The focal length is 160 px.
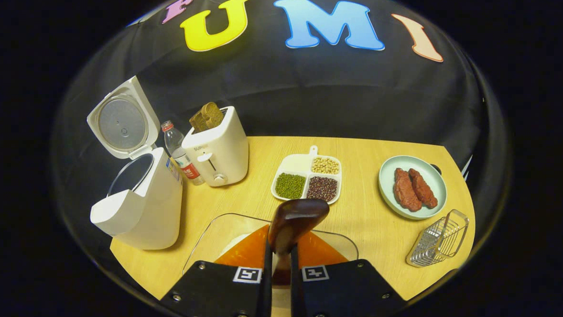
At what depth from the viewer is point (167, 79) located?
1.507 ft

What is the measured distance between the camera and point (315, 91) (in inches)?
18.58

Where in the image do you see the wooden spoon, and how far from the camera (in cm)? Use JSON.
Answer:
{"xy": [295, 219], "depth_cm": 7.5}

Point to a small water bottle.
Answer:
[179, 152]

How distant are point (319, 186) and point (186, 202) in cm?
35.7

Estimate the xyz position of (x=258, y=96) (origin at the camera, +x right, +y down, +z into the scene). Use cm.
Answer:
(-8.2, -25.1, 50.9)

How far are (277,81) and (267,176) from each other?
35.8cm

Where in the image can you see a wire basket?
[438, 238]

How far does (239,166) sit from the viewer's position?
0.364m

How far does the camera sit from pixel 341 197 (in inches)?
11.95

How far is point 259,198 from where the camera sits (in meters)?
0.338

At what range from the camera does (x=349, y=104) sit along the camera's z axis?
0.477m

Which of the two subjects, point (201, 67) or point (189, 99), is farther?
point (189, 99)

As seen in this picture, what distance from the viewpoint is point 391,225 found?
21.9 cm

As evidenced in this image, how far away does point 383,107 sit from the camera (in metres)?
0.444

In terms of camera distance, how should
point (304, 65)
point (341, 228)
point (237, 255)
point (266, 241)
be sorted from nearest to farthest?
point (237, 255) → point (266, 241) → point (341, 228) → point (304, 65)

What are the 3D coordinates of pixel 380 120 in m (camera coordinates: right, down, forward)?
(0.369, -0.164, 0.477)

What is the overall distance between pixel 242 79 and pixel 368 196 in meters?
0.553

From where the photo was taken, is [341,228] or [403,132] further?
[403,132]

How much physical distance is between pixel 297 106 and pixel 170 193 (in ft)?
1.615
